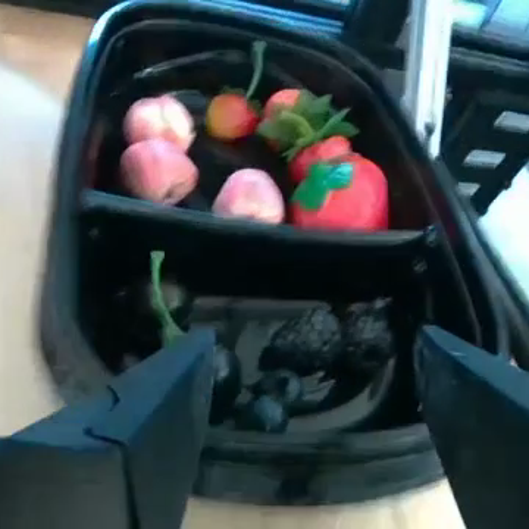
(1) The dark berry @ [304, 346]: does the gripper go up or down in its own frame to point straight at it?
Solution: Shift down.
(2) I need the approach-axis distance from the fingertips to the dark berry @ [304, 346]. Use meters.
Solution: About 0.062 m along the axis.
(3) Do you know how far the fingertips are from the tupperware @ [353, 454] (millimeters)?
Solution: 30 mm.
